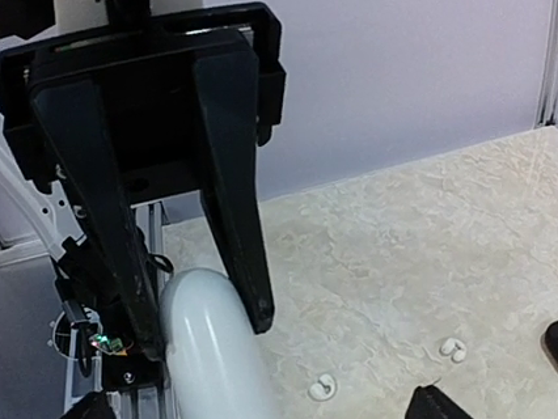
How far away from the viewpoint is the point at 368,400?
402 mm

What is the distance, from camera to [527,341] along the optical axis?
417 mm

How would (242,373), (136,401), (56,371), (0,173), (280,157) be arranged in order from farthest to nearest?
(280,157) > (56,371) > (136,401) > (0,173) > (242,373)

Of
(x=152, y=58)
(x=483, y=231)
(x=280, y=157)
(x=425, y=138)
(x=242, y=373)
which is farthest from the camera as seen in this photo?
(x=425, y=138)

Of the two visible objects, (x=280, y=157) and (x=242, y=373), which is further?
(x=280, y=157)

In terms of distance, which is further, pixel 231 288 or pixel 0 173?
pixel 0 173

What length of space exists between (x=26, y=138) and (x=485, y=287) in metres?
0.490

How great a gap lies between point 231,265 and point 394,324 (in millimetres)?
393

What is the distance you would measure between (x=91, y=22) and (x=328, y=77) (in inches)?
19.86

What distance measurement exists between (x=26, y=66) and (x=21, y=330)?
0.504 m

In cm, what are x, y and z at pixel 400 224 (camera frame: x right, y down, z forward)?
(16.1, 2.1, 58.0)

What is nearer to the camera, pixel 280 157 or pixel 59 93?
pixel 59 93

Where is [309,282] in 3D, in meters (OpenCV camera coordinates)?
(0.037, 0.087, 0.528)

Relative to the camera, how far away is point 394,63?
0.627 meters

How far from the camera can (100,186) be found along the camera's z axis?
0.350 feet

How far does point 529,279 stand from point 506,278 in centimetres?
3.1

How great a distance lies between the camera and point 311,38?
0.573 meters

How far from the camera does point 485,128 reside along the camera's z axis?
29.43 inches

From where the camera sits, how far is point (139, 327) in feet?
0.333

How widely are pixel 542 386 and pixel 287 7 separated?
21.06 inches

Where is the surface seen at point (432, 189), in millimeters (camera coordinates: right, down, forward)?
(224, -28, 624)

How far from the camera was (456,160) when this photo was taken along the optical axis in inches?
26.42

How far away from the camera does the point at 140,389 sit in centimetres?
43.5
